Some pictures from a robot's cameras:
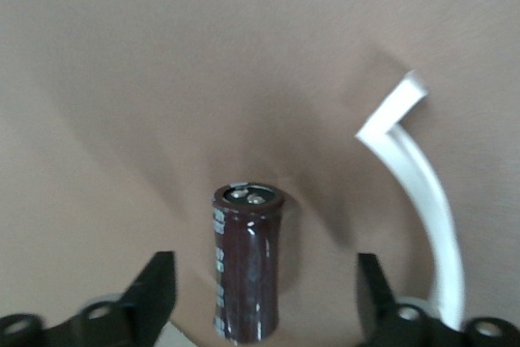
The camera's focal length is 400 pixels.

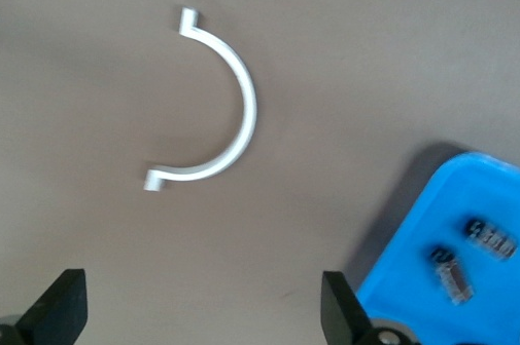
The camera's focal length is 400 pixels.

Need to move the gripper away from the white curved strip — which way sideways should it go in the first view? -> Left
